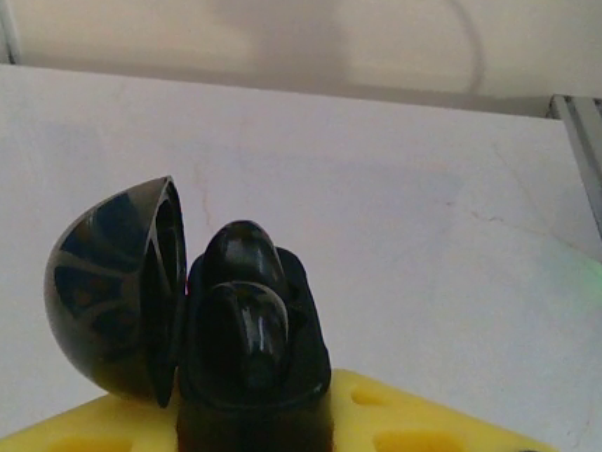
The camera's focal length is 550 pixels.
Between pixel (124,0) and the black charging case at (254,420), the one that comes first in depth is the black charging case at (254,420).
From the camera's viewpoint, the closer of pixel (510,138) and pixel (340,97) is pixel (510,138).
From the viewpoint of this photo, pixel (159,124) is 57.3 centimetres away.
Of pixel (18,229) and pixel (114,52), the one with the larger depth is pixel (114,52).
